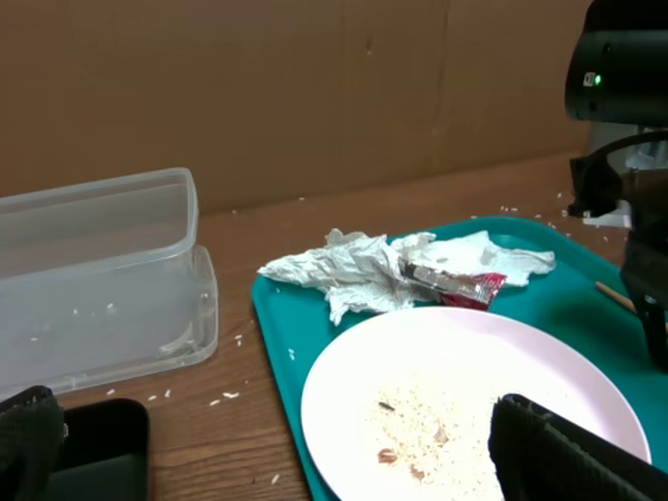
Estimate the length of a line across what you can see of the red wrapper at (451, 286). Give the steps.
Real size ≈ 6.2 cm
Edges: (414, 282), (497, 292)
Apparent size = √((497 − 414)² + (292 − 282)²) = 84 px
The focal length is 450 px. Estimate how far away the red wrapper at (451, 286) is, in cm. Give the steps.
Depth = focal length × real size ÷ apparent size = 450 × 6.2 ÷ 84 = 33.2 cm
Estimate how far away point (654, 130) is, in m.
0.257
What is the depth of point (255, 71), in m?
0.538
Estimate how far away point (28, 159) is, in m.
0.543
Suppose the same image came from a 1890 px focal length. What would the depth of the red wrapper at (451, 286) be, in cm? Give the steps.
Depth = focal length × real size ÷ apparent size = 1890 × 6.2 ÷ 84 = 139.5 cm
